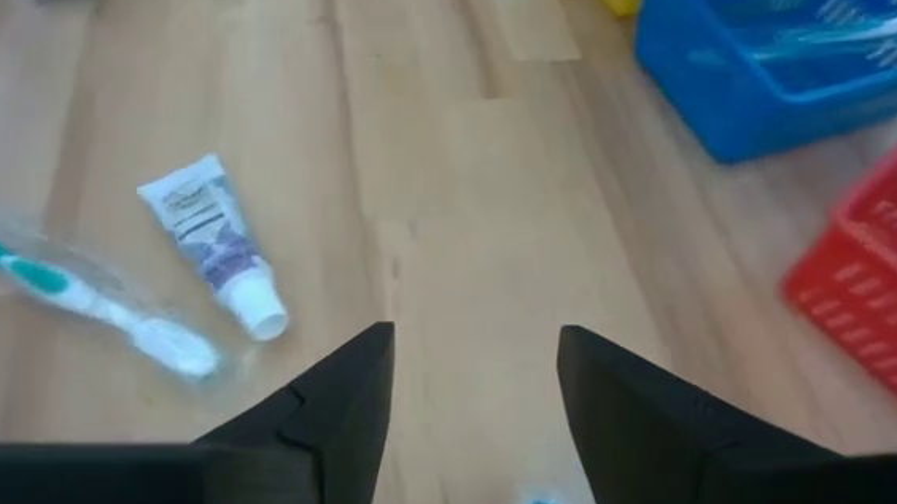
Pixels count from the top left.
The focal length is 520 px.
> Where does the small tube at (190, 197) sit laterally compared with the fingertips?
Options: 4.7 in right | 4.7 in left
4.7 in left
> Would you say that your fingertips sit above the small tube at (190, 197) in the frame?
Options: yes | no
no
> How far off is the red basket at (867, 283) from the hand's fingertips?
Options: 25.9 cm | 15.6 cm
15.6 cm
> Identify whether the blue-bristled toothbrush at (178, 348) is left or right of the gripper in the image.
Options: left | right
left
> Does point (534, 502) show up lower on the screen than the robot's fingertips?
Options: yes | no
yes
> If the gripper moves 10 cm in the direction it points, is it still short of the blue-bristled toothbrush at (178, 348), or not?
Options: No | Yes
No
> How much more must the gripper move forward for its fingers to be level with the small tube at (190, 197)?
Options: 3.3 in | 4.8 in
4.8 in
